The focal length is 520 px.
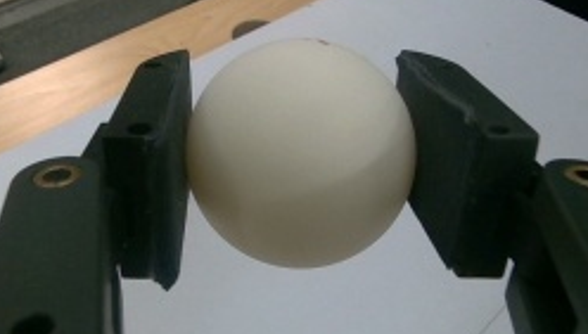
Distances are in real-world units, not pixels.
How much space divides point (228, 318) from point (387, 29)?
1.053 feet

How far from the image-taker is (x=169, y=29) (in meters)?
0.506

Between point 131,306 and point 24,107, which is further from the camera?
point 24,107

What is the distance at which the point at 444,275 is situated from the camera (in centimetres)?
32.4

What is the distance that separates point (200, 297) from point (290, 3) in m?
0.359

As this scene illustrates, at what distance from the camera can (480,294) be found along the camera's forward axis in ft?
1.042

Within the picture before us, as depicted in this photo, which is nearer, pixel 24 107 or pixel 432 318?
pixel 432 318

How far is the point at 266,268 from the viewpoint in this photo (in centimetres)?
31.5

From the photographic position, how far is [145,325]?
0.938 feet

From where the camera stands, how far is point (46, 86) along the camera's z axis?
0.438 meters

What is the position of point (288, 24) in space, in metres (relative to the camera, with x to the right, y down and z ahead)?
(-0.006, -0.136, 0.485)

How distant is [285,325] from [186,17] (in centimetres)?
34.9

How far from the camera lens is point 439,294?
0.315 meters

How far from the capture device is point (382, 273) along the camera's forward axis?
32.1 centimetres

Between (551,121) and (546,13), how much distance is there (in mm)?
172

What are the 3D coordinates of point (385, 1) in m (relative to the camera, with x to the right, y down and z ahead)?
(0.093, -0.170, 0.524)

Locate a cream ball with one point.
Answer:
(299, 152)
